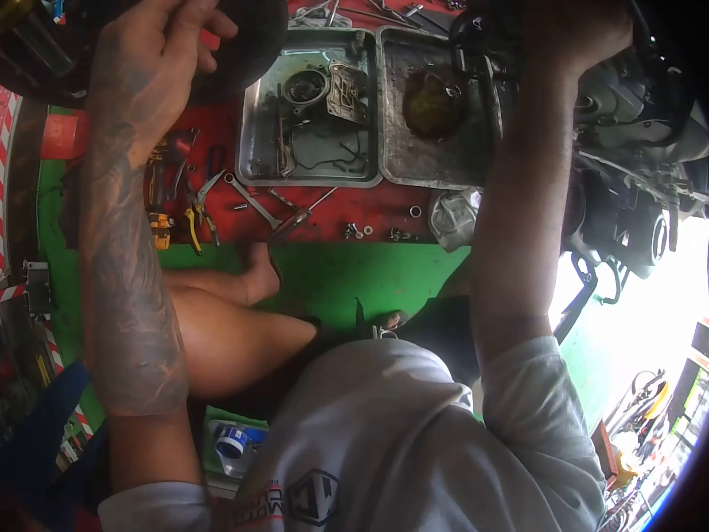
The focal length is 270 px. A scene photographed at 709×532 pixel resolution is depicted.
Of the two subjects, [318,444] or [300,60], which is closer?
[318,444]

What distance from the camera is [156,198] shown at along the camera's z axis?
1.470 feet

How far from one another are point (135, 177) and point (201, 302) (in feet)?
0.620

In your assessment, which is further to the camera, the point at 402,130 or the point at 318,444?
the point at 402,130

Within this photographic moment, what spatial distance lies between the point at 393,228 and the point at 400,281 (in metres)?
0.218

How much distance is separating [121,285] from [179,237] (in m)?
0.482

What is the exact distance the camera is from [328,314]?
768mm

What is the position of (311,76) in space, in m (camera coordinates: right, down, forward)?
(-0.071, -0.378, 0.440)

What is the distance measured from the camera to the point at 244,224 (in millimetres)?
532

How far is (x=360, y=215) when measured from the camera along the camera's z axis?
1.844ft

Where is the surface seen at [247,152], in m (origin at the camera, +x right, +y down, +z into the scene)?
(-0.212, -0.235, 0.490)

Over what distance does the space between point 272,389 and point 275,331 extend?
8.2cm

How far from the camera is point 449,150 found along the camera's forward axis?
53.9 centimetres

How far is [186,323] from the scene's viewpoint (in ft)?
0.779

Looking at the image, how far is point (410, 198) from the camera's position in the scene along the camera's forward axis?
0.558 meters

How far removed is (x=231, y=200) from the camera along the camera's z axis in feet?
1.710

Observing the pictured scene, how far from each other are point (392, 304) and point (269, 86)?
2.074 feet

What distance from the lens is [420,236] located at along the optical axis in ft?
1.880

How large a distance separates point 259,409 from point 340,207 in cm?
40.5

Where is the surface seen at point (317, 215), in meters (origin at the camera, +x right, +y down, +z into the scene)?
(-0.075, -0.103, 0.548)
